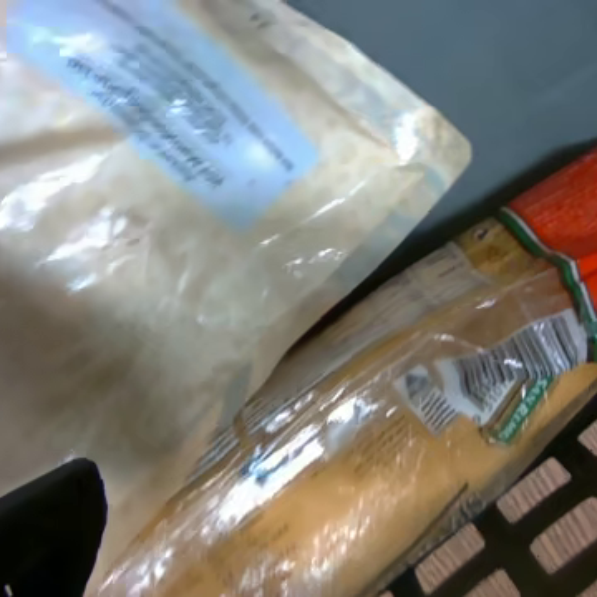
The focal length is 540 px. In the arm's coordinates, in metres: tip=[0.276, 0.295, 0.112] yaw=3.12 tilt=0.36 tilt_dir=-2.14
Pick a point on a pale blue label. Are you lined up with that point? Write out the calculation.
Pale blue label: at (125, 52)
Spot straight below the gripper: (340, 395)
Offset right in the image: about -0.053 m
Offset up in the image: about 0.088 m
Image right, in the arm's axes = (cos(yaw), sin(yaw)) = (cos(3.12), sin(3.12)) = (-1.000, 0.022)
Image up, in the arm's axes = (-sin(yaw), cos(yaw)) = (-0.022, -1.000)
Move = offset right * image right + offset up * image up = -0.053 * (-1.000, 0.022) + 0.088 * (-0.022, -1.000) = (0.051, -0.089) m
Goal = tip + move = (0.276, 0.295) + (0.051, -0.089) = (0.327, 0.206) m
Distance to move = sqrt(0.051^2 + (-0.089)^2) = 0.103 m
Lined up (within 0.02 m)? 0.103 >= 0.02, so no
